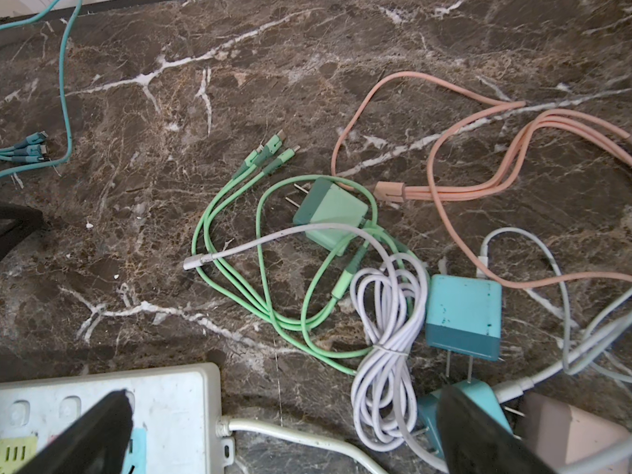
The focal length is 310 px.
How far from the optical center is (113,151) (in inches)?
11.36

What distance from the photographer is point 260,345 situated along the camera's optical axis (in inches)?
9.57

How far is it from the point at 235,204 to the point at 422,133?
168mm

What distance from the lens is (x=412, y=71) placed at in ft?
0.940

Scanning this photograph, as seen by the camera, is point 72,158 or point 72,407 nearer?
point 72,407

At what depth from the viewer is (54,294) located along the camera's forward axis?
26.1cm

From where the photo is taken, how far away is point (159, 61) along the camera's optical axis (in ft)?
1.011

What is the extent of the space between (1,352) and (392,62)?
1.392 feet

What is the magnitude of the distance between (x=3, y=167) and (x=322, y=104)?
33.4 cm

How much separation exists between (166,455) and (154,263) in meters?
0.134

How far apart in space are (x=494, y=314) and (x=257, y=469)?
0.615 ft

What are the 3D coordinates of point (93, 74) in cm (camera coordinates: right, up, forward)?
(-24.0, 16.5, 31.0)

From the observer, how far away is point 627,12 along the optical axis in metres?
0.285

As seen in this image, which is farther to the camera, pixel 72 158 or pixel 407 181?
pixel 72 158

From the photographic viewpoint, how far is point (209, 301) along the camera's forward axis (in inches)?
9.93

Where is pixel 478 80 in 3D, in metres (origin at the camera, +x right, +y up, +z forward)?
(0.137, 0.126, 0.280)

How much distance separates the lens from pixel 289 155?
0.882ft

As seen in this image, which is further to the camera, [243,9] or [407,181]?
[243,9]

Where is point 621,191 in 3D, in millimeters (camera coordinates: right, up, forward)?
(222, 32, 254)

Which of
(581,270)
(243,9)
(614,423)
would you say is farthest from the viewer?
(243,9)

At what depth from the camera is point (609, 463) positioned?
19.7cm

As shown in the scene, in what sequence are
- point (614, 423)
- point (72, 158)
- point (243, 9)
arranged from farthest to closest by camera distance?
point (243, 9) > point (72, 158) > point (614, 423)

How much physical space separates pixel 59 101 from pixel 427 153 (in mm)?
375
